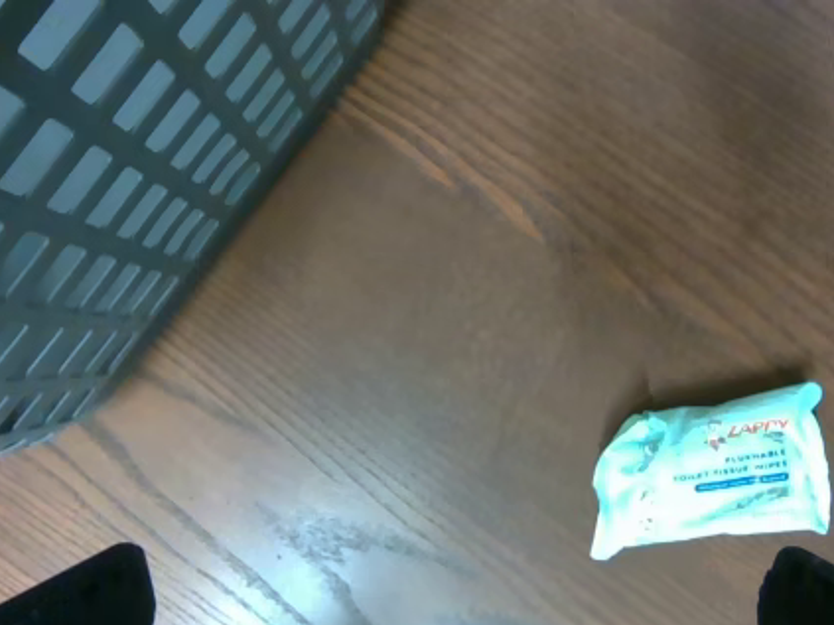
The pale teal plastic packet at [708, 470] has a depth from the camera of 33.7 cm.
The width of the pale teal plastic packet at [708, 470] is 6.5 cm.
The overall length of the pale teal plastic packet at [708, 470] works out to 12.0 cm.
